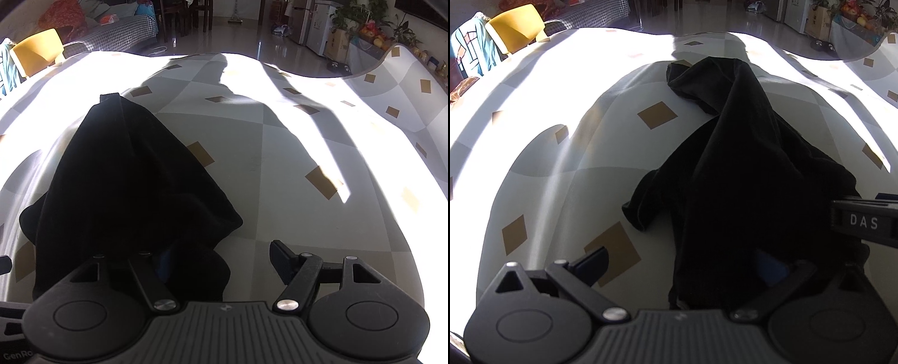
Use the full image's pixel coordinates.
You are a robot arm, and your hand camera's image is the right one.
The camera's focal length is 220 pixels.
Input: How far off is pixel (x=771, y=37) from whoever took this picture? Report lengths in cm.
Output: 168.6
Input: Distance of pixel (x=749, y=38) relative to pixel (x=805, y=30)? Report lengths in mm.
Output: 1838
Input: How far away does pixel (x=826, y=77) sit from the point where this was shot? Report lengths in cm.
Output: 48.9
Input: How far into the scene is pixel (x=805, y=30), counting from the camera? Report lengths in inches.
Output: 62.9
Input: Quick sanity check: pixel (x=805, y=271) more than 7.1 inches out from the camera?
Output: No
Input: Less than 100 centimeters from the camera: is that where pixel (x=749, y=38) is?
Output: Yes
